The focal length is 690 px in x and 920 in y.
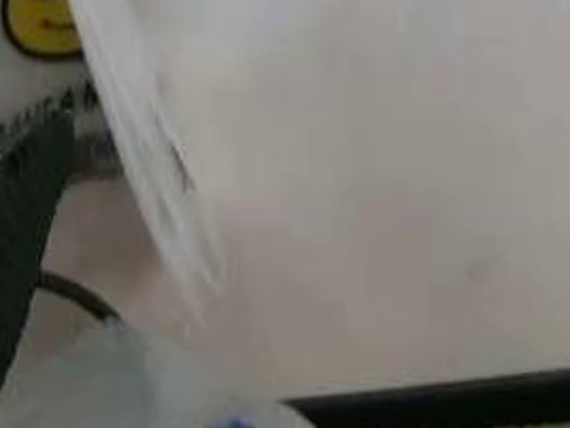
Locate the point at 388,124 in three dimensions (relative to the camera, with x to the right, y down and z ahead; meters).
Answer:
(0.090, -0.060, 0.600)

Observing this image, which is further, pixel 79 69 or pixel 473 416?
pixel 473 416

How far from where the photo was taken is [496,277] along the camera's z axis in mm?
667

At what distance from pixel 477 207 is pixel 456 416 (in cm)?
18.7

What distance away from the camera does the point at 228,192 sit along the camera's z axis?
627 millimetres

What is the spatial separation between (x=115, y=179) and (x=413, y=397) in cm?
34.3

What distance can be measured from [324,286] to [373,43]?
0.625 feet

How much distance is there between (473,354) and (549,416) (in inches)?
4.03

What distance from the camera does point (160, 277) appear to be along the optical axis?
0.67 m

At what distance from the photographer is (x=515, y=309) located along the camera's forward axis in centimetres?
68.2

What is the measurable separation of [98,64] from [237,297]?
27.7 cm

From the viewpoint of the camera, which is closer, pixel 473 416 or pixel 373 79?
pixel 373 79

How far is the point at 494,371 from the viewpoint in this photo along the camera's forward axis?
0.71m

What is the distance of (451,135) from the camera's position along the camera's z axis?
60.4 centimetres

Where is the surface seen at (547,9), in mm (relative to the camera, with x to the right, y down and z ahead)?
(217, -127, 558)

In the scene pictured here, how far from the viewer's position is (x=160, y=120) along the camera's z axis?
53.9 centimetres

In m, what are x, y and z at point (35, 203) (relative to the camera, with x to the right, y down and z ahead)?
(-0.039, -0.001, 0.108)

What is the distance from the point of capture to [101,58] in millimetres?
442

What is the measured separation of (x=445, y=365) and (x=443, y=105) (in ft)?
0.72

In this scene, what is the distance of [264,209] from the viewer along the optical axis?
0.64 m

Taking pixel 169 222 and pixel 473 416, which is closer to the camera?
pixel 169 222
